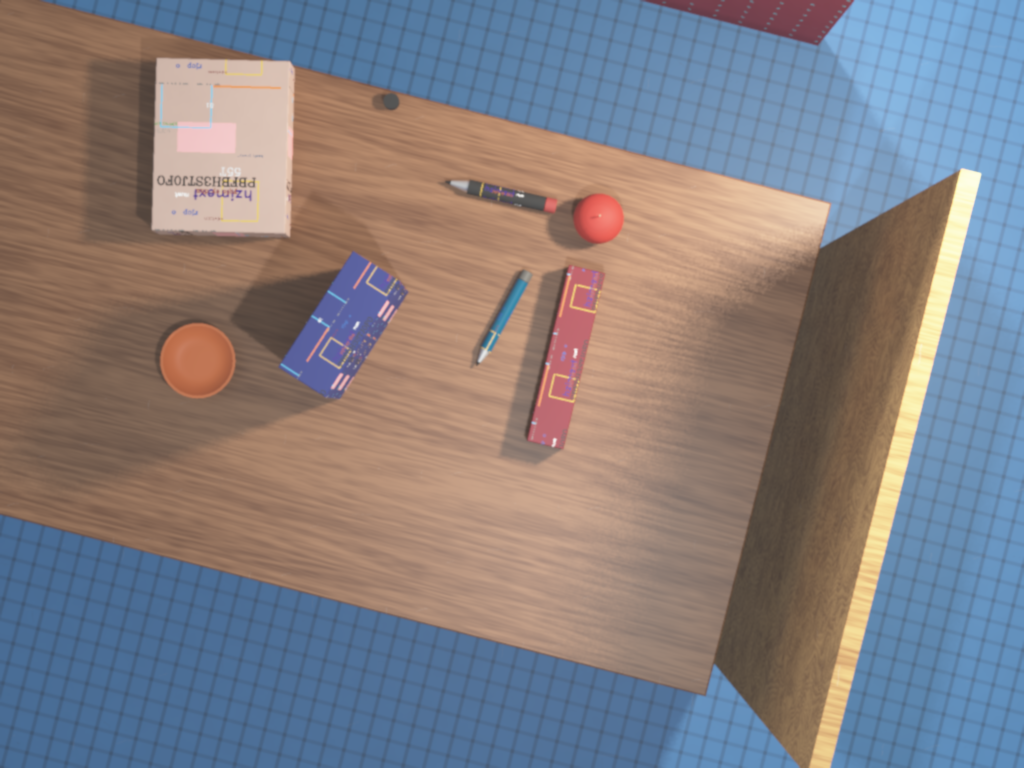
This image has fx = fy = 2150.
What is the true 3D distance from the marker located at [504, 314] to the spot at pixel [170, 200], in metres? Around 0.4m.
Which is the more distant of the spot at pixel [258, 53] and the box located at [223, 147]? the spot at pixel [258, 53]
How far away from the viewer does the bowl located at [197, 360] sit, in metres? About 2.6m.
